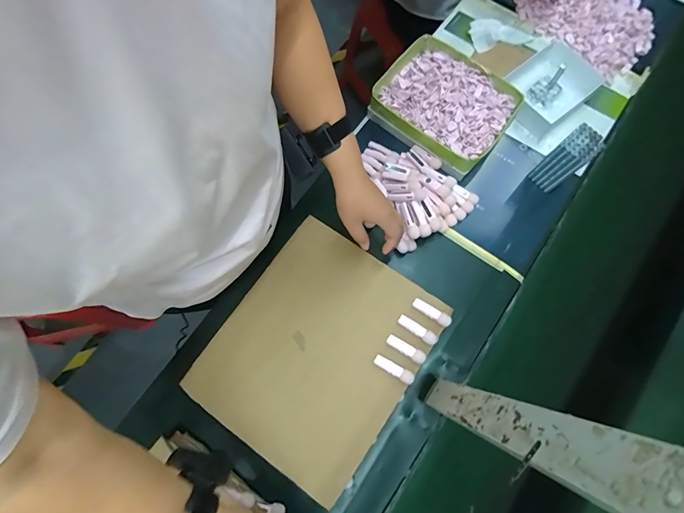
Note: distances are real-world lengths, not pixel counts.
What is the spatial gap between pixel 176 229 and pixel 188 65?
0.381ft

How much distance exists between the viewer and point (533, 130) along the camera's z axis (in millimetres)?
692

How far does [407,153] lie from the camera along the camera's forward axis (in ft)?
2.216

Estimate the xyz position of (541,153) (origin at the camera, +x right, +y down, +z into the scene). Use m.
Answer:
(0.383, -0.197, 0.698)

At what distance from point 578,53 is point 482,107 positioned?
26.5 centimetres

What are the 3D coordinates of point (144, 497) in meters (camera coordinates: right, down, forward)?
(-0.183, 0.223, 0.337)

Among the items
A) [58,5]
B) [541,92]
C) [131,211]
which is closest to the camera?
[58,5]

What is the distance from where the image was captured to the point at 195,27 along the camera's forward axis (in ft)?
0.720

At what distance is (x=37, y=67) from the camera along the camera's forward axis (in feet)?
0.564

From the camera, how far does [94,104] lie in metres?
0.197

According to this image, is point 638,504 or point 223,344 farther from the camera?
point 223,344

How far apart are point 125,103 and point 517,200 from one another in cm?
65.7

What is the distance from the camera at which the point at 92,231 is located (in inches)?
8.99

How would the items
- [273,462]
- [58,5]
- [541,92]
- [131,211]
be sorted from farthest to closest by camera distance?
[541,92] > [273,462] > [131,211] > [58,5]

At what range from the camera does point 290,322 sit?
0.588 metres

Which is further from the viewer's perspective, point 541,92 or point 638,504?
point 541,92

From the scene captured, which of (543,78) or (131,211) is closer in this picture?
(131,211)

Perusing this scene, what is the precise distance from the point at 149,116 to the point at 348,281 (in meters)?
0.417

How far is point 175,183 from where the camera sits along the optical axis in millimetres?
259

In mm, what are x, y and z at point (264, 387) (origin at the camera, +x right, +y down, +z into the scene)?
(-120, 203, 562)

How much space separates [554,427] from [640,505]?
8.3 centimetres

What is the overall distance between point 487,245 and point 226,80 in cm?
53.5

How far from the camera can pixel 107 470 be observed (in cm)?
32.1
